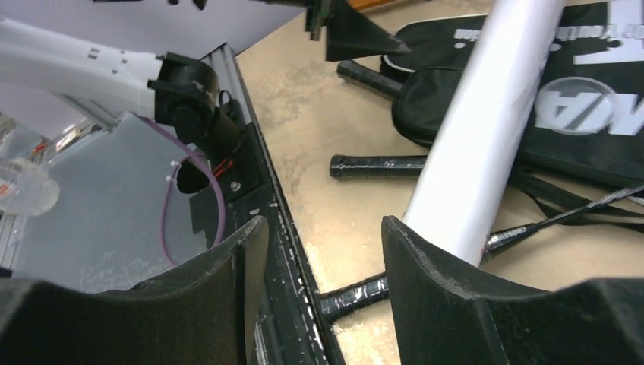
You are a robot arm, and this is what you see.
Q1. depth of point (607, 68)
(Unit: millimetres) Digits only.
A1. 322

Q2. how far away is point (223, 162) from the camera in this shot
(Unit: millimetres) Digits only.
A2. 479

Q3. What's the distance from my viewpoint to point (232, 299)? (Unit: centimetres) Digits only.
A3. 9.2

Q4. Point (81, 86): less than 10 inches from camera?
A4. No.

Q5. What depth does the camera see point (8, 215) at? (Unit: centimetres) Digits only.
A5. 68.1

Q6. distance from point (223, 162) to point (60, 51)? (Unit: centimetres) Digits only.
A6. 21.6

